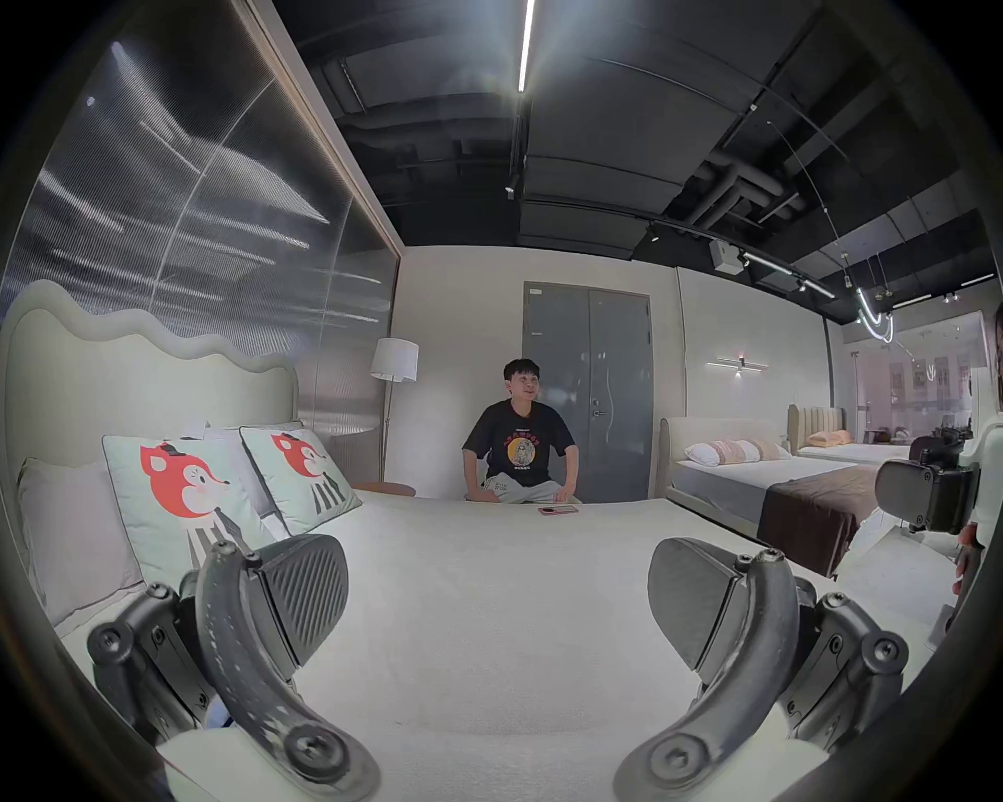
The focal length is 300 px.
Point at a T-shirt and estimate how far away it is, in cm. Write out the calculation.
Pixel: (517, 444)
Edges: (495, 475), (545, 404)
Size in the image = sqrt((545 - 495)**2 + (475 - 404)**2) = 87 px
Actual size ~ 51.6 cm
Distance from the camera = focal length * actual size / size in the image = 300 * 51.6 / 87 = 177.9 cm
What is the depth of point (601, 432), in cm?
292.2
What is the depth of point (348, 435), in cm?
213.5
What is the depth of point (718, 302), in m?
3.01
